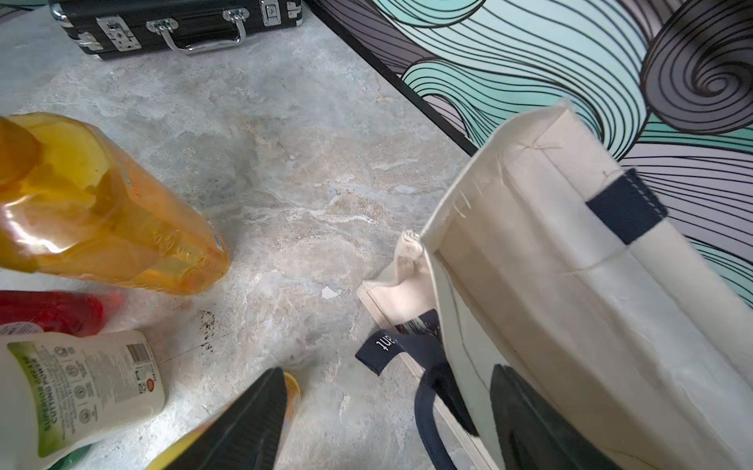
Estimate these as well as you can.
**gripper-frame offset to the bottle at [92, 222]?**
0.170 m to the left, 0.025 m up, 0.075 m forward

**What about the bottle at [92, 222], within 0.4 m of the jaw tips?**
yes

